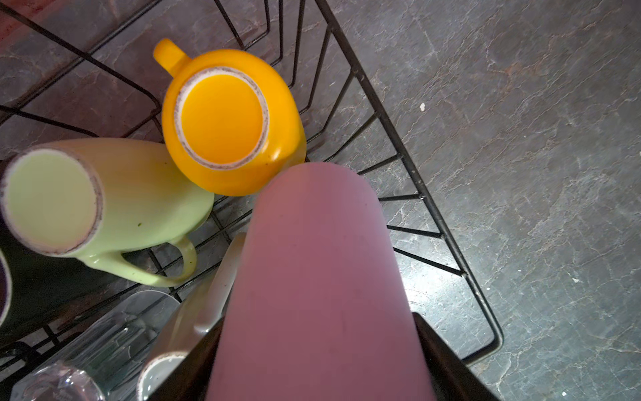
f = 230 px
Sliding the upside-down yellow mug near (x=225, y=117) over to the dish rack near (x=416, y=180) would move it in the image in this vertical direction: down.
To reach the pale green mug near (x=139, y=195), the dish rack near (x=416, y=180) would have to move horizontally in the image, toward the left.
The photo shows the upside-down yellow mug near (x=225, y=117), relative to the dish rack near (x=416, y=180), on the left.
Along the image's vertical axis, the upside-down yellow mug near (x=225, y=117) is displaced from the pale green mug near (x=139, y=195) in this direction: up.
